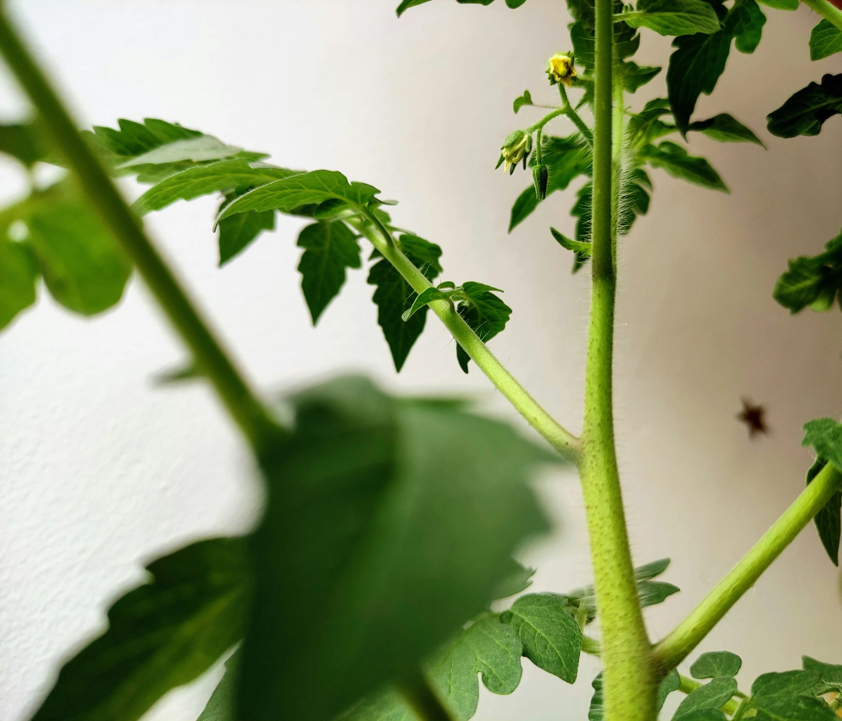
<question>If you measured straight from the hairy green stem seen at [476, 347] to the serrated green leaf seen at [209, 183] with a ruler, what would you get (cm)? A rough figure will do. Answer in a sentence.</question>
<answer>Between the hairy green stem seen at [476, 347] and the serrated green leaf seen at [209, 183], the distance is 9 centimeters.</answer>
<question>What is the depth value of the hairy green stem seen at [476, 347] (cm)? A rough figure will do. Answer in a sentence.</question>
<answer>In camera coordinates, the hairy green stem seen at [476, 347] has a depth of 22 centimeters.</answer>
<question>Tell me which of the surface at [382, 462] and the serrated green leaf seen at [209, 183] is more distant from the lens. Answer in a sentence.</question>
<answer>Of the two, the surface at [382, 462] and the serrated green leaf seen at [209, 183], the farther is the serrated green leaf seen at [209, 183].</answer>
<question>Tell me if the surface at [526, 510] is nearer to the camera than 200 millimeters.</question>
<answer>Yep</answer>
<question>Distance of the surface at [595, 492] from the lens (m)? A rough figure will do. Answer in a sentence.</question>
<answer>The camera sees the surface at [595, 492] at a depth of 0.18 meters.</answer>
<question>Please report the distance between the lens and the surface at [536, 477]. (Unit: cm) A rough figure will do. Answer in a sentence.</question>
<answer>The range from the camera to the surface at [536, 477] is 8 centimeters.</answer>
